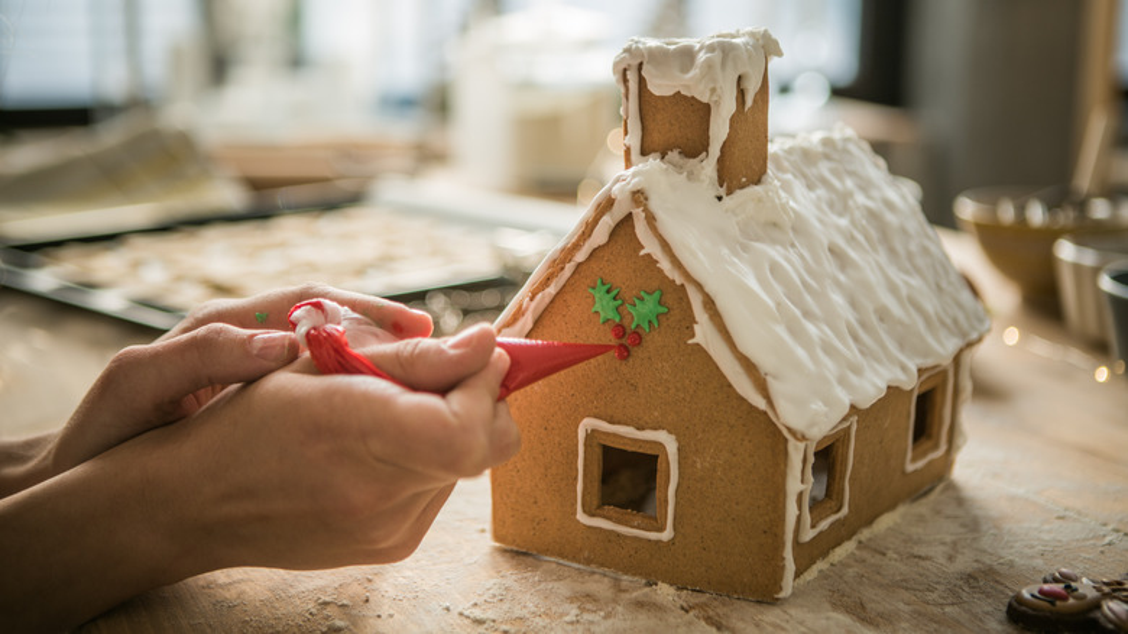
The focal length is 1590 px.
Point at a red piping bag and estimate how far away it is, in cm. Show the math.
Position in the image: (353, 364)
Edge pixels: (298, 335), (611, 349)
Apparent size = √((611 - 298)² + (349 - 335)²) = 313 px
Real size ≈ 12.4 cm
Depth = focal length × real size / apparent size = 1590 × 12.4 / 313 = 63.0 cm
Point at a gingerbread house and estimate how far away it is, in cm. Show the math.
Position in the image: (735, 342)
Edge pixels: (678, 585), (778, 47)
Apparent size = √((778 - 678)² + (585 - 47)²) = 547 px
Real size ≈ 23.2 cm
Depth = focal length × real size / apparent size = 1590 × 23.2 / 547 = 67.4 cm
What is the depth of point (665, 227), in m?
0.647
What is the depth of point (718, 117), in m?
0.660
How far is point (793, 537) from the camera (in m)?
0.664
